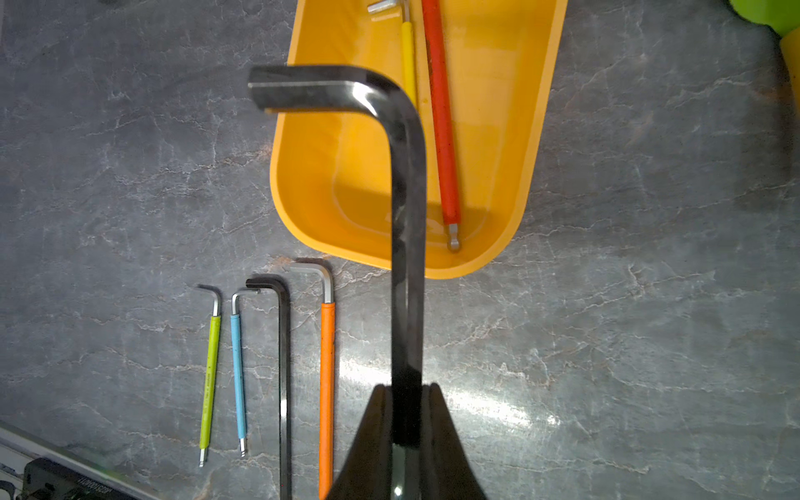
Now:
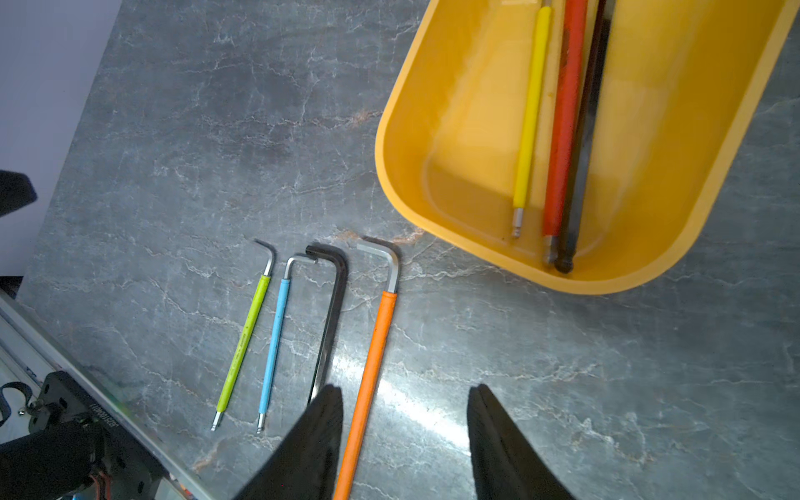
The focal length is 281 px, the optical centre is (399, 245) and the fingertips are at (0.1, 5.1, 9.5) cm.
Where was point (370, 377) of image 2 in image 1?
[327, 380]
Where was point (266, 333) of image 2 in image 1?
[230, 367]
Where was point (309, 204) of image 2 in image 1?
[240, 241]
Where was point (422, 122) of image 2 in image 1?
[317, 149]
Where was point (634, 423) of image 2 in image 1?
[537, 356]
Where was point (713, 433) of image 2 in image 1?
[591, 347]
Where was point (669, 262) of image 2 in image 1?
[514, 229]
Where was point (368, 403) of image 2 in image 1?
[331, 402]
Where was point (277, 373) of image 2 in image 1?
[247, 399]
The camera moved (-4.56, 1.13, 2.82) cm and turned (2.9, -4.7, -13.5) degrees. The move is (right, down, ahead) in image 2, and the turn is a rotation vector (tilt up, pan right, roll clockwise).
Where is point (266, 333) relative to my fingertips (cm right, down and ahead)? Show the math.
Match in image 1: (230, 367)
Lens distortion: small
With the camera's turn undone = (230, 367) rotated by (-2.9, 4.7, 13.5) degrees = (233, 338)
Disparity in x = 233 − 266 = -33 px
Pixels from centre = 233 − 399 = -166 px
Depth = (focal length × move right − pixels from centre × move ahead) / disparity = (281 × (-4.56) − (-166) × 2.82) / (-33) = (-1281.36 − (-468.12)) / (-33) = -813.24 / (-33) = 24.6 cm
Right of the camera ≈ -11.6 cm
Down from the camera ≈ 7.2 cm
From the fingertips = (right, down, depth) − fingertips = (-11.6, 7.2, 24.6) − (0.1, 5.1, 9.5) = (-11.7, 2.1, 15.1) cm
Would closing now pinch that exact spot? no
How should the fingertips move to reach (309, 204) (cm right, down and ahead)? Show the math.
Match in image 1: (240, 241)
Lens distortion: small
With the camera's turn undone = (240, 241) rotated by (-2.9, 4.7, 13.5) degrees = (273, 222)
Disparity in x = 273 − 309 = -36 px
Pixels from centre = 273 − 399 = -126 px
Depth = (focal length × move right − pixels from centre × move ahead) / disparity = (281 × (-4.56) − (-126) × 2.82) / (-36) = (-1281.36 − (-355.32)) / (-36) = -926.04 / (-36) = 25.7 cm
Right of the camera ≈ -8.2 cm
Down from the camera ≈ -3.5 cm
From the fingertips = (right, down, depth) − fingertips = (-8.2, -3.5, 25.7) − (0.1, 5.1, 9.5) = (-8.3, -8.6, 16.2) cm
Would closing now pinch that exact spot? no
